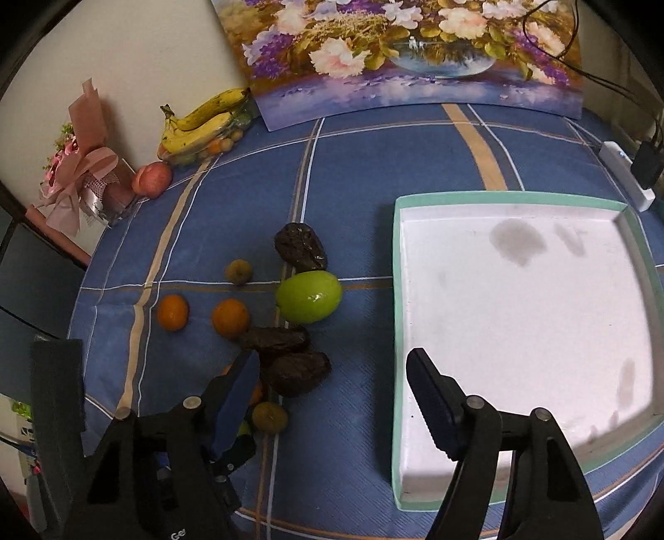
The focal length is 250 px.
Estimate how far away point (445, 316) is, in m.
0.176
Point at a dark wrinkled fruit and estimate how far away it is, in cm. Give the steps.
Location: (298, 244)
Endpoints: (285, 261), (318, 238)
Size in pixels = √((318 − 285)² + (261 − 238)²) = 40 px
Real size ≈ 3.5 cm
Depth = focal length × real size / size in pixels = 250 × 3.5 / 40 = 21.9 cm
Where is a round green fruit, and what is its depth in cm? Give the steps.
Location: (307, 297)
Endpoints: (277, 305), (341, 289)
Size in pixels = √((341 − 277)² + (305 − 289)²) = 66 px
Real size ≈ 5.0 cm
Depth = focal length × real size / size in pixels = 250 × 5.0 / 66 = 18.9 cm
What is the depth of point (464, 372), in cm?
15.5
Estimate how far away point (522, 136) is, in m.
0.226
